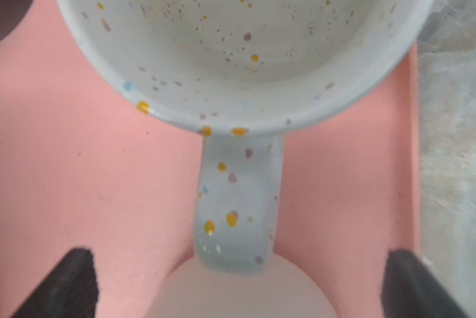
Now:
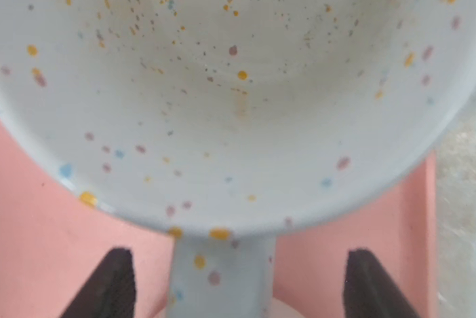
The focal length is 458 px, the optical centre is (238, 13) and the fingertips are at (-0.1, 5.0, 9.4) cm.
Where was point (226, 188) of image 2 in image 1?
[243, 106]
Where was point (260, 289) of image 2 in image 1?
[267, 192]
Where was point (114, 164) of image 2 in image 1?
[161, 88]
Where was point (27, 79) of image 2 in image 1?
[98, 24]
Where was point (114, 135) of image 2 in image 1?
[159, 72]
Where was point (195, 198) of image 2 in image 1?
[220, 111]
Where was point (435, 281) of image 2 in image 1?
[421, 245]
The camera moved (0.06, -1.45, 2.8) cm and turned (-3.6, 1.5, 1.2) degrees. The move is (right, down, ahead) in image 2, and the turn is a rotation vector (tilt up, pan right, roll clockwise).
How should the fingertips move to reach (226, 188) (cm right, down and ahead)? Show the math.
In image 1: (243, 106)
Lens distortion: small
Without the rotation = (243, 106) rotated by (3.6, -1.5, -1.2) degrees = (233, 76)
Disparity in y = 76 − 188 = -112 px
Pixels from centre = 76 − 13 = 63 px
Depth = (focal length × move down − pixels from centre × move ahead) ÷ disparity = (458 × (-1.45) − 63 × 2.8) ÷ (-112) = (-664.1 − 176.4) ÷ (-112) = -840.5 ÷ (-112) = 7.5 cm
Right of the camera ≈ -0.2 cm
Down from the camera ≈ 2.7 cm
From the fingertips = (right, down, depth) − fingertips = (-0.2, 2.7, 7.5) − (-0.1, 5.0, 9.4) = (-0.1, -2.3, -1.9) cm
Is that point where the fingertips would close? no
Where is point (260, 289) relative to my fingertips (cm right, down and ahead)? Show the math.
In image 1: (267, 192)
Lens distortion: small
Without the rotation = (267, 192) rotated by (3.6, -1.5, -1.2) degrees = (258, 159)
Disparity in y = 159 − 289 = -130 px
Pixels from centre = 159 − 13 = 146 px
Depth = (focal length × move down − pixels from centre × move ahead) ÷ disparity = (458 × (-1.45) − 146 × 2.8) ÷ (-130) = (-664.1 − 408.8) ÷ (-130) = -1072.9 ÷ (-130) = 8.3 cm
Right of the camera ≈ 0.4 cm
Down from the camera ≈ 4.6 cm
From the fingertips = (right, down, depth) − fingertips = (0.4, 4.6, 8.3) − (-0.1, 5.0, 9.4) = (0.5, -0.4, -1.1) cm
Is that point where the fingertips would close? yes
